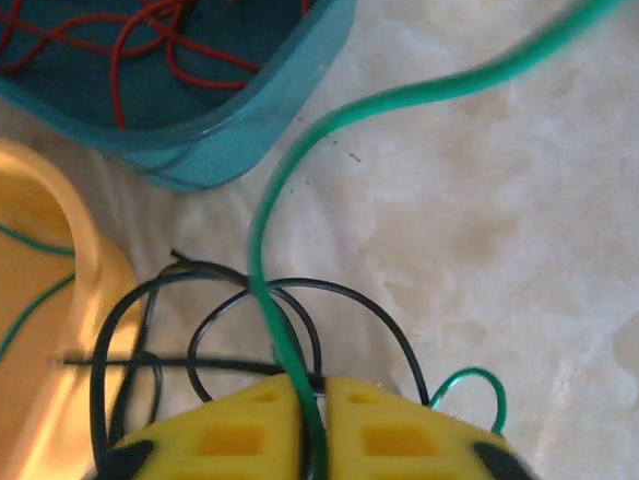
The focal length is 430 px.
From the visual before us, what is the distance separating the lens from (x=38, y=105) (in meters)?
0.130

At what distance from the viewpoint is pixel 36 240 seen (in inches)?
7.23

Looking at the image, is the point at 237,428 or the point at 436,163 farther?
the point at 436,163

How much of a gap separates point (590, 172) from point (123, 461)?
8.35 inches

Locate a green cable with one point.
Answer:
[271,194]

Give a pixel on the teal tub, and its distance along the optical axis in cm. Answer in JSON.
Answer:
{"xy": [240, 140], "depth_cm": 15.6}

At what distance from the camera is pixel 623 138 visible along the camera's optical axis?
20.1cm

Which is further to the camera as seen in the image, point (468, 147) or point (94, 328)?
point (468, 147)

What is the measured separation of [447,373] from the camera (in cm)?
17.0

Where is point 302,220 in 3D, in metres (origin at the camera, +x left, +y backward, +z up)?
(0.008, -0.190, 0.009)

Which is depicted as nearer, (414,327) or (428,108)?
(414,327)

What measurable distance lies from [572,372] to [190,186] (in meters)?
0.172

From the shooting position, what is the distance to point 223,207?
192 mm

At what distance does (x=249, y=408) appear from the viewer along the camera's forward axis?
0.075m

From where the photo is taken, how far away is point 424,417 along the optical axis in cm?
7.4

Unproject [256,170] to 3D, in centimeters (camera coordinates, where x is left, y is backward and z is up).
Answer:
(2.9, -19.7, 3.2)

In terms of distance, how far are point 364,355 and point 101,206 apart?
0.440 ft

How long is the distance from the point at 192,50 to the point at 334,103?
77 mm

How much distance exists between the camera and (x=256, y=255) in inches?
7.13
